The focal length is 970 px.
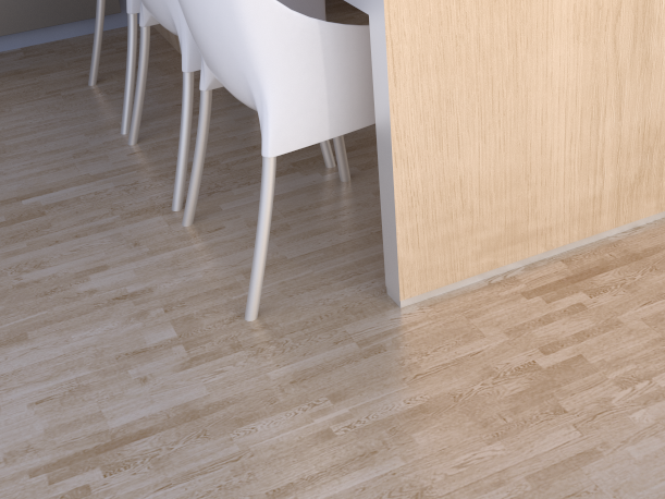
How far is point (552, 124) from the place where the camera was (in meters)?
2.08

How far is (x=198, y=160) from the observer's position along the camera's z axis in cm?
243

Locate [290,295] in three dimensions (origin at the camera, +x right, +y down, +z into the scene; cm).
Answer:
(-10, 10, 221)

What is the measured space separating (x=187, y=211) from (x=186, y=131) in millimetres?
211

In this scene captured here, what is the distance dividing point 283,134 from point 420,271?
43 centimetres

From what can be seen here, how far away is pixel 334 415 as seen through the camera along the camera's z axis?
1.86m

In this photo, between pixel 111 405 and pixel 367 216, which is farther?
pixel 367 216

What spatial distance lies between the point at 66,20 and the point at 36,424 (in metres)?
2.29

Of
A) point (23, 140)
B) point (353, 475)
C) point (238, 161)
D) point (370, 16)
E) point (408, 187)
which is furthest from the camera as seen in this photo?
point (23, 140)

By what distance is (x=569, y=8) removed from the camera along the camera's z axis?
1952mm

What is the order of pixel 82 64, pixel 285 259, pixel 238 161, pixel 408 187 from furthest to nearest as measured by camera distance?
pixel 82 64 > pixel 238 161 > pixel 285 259 > pixel 408 187

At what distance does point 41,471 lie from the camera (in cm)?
180

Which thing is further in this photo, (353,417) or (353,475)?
(353,417)

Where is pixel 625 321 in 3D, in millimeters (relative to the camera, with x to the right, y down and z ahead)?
(618, 153, 2025)

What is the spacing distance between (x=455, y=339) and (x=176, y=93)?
65.9 inches

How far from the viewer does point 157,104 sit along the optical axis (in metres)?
3.24

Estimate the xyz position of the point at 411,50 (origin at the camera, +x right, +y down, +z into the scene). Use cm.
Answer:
(15, -38, 184)

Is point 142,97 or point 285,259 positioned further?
point 142,97

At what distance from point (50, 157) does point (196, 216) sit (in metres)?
0.65

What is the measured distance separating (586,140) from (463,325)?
1.66 feet

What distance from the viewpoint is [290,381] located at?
1953 millimetres

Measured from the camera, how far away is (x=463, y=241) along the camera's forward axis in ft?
6.96

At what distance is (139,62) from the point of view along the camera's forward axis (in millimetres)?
2849
